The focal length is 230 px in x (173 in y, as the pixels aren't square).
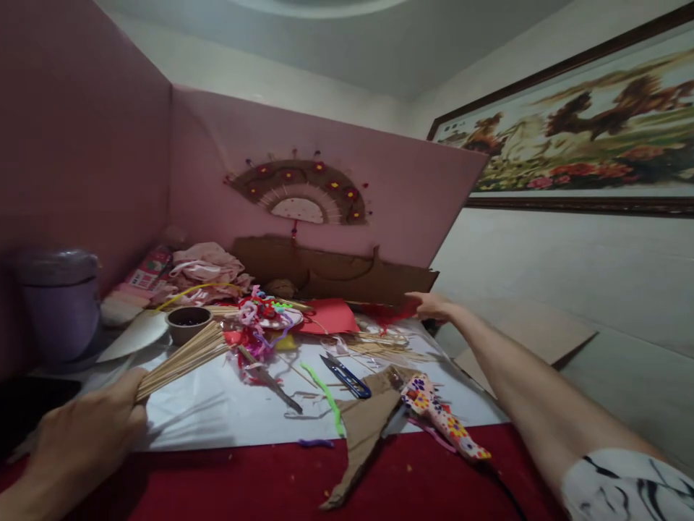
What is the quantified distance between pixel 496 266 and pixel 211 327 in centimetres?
186.6

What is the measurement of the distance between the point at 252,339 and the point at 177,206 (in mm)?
468

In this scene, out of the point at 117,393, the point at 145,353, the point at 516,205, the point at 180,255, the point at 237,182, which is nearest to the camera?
the point at 117,393

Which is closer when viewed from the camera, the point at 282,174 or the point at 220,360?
the point at 220,360

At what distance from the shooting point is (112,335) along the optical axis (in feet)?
1.00

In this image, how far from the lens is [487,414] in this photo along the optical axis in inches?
15.75

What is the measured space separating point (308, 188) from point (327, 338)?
47.5 centimetres

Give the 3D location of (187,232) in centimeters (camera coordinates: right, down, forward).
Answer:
(-42.1, -10.1, 53.2)

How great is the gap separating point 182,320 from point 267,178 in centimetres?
45.6

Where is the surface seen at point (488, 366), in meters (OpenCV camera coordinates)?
(0.169, 0.174, 0.320)

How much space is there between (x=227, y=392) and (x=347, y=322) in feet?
0.97

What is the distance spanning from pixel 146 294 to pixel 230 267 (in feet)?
0.68

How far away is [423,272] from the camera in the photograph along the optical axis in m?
0.77

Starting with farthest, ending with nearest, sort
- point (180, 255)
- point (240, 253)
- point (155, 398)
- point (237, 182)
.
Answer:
point (240, 253) → point (237, 182) → point (180, 255) → point (155, 398)

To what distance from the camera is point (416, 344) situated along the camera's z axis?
0.58 meters

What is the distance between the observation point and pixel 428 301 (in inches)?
19.44

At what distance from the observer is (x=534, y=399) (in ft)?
0.86

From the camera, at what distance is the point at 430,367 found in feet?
1.62

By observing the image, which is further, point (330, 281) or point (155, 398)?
point (330, 281)

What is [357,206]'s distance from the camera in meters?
0.62

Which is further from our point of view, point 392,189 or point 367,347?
point 392,189

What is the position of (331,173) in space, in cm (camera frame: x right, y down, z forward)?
(-4.1, -28.6, 56.2)

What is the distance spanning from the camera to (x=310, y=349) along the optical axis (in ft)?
1.46
